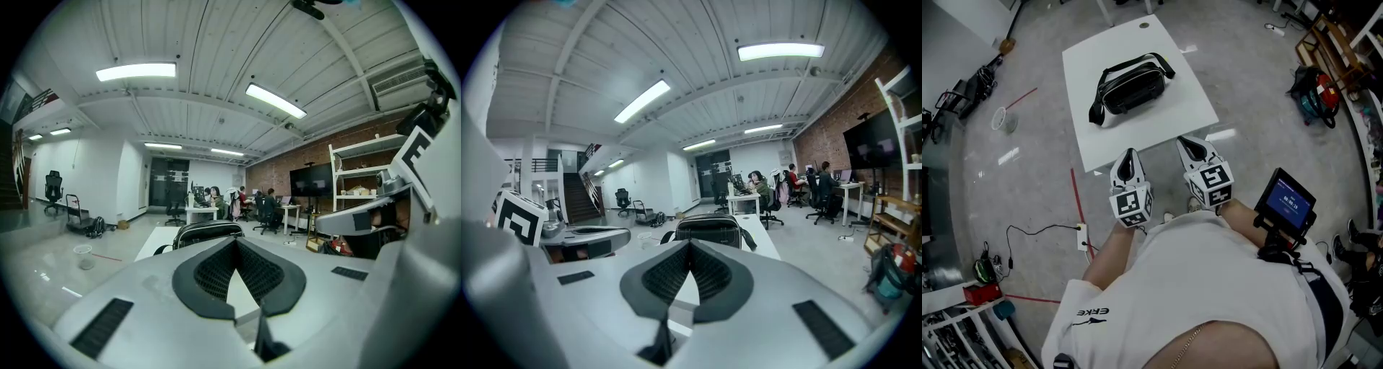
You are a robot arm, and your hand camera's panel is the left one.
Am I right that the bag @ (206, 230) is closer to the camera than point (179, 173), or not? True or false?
True
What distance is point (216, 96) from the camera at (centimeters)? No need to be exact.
173cm
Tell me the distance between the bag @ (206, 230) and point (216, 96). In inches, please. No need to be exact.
91in
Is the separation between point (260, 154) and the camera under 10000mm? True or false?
True
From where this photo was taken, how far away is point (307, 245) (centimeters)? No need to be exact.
163cm
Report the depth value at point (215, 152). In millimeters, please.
4535mm
